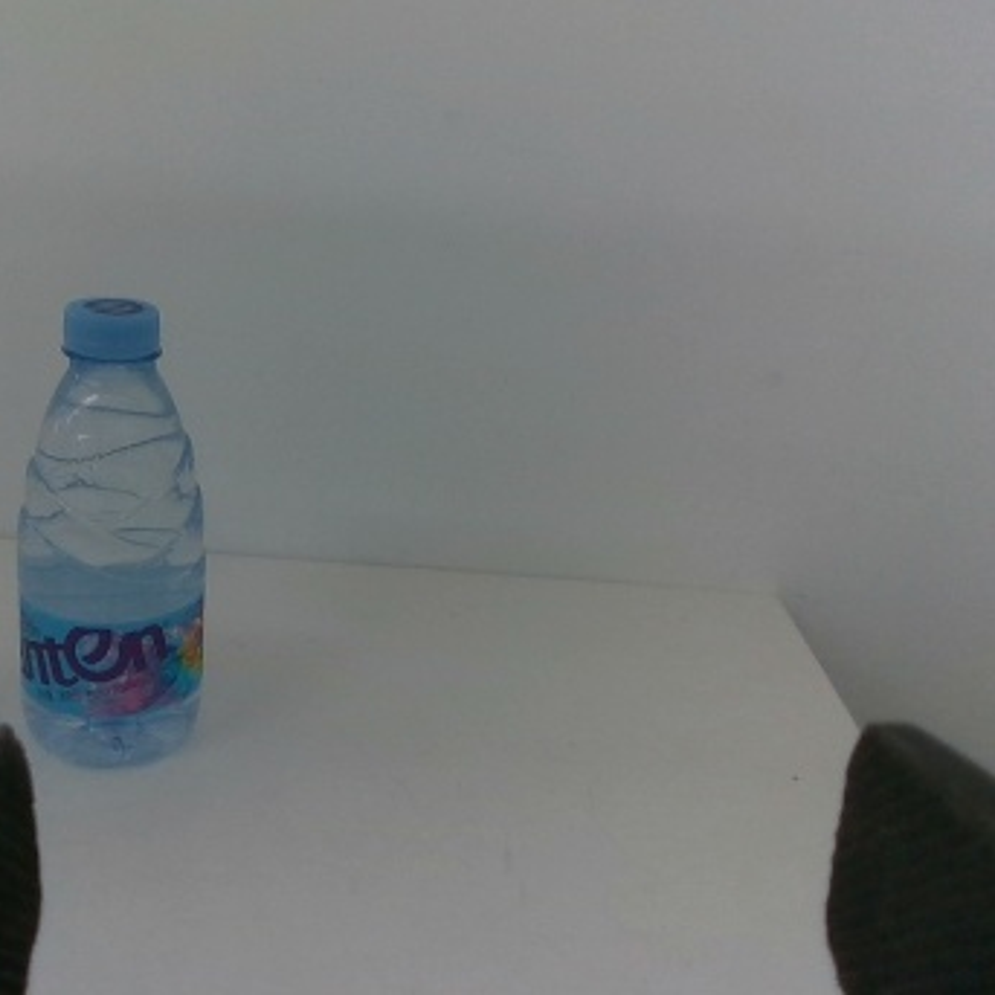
### For the bottle to end up horizontally centred in the image, which way sideways does it need to move?
Options: left | right
right

### For reaching the blue cap @ x=114, y=326, does the bottle go up or down in the picture?
Options: down | up
up

### From what you can see, is the bottle too wide to fit between fingers opened to 0.099 metres?
Options: No | Yes
No

